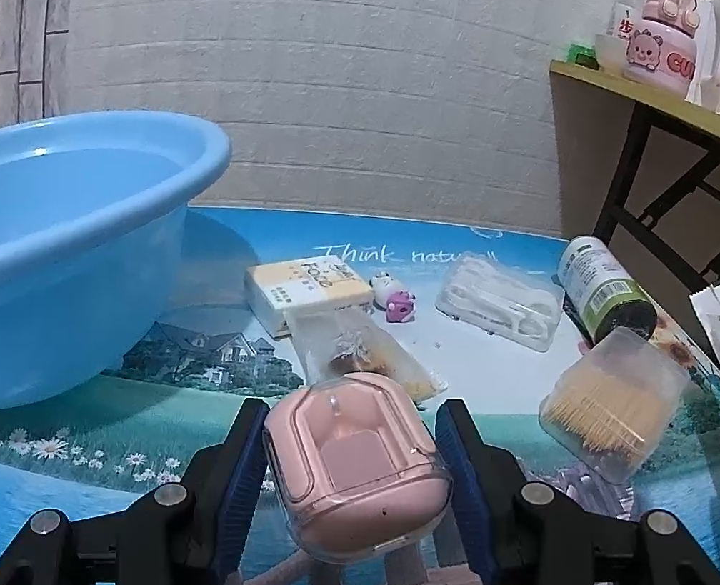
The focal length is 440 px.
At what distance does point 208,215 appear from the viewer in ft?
1.185

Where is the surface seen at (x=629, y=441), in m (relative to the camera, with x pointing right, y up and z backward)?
(0.125, -0.069, -0.167)

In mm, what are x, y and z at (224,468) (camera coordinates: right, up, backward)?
(-29, -38, -86)

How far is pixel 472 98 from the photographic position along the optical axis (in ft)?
2.402

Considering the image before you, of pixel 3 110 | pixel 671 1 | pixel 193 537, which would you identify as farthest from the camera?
pixel 3 110

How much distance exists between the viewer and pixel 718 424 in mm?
211

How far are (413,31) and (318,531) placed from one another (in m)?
0.766

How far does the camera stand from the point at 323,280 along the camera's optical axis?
0.249 meters

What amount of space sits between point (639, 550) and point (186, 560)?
83 mm

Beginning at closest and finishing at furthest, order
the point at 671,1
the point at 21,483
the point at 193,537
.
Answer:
the point at 193,537
the point at 21,483
the point at 671,1

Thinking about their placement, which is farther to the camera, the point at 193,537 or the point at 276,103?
the point at 276,103

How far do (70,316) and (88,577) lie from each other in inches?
4.27

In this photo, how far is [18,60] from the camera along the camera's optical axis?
0.578 m

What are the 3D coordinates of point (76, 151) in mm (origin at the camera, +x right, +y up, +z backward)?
(-214, 107, -270)

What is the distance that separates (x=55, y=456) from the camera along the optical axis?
0.470 feet

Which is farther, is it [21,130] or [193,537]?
[21,130]

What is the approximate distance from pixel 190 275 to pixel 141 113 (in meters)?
0.127

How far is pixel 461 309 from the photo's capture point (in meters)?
0.274

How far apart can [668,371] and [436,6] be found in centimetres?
68.7

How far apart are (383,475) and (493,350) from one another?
6.98 inches

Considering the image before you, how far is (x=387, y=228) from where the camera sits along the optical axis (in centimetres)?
38.5

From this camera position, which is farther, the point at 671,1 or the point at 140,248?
the point at 671,1

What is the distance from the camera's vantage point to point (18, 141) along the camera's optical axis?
0.246 metres
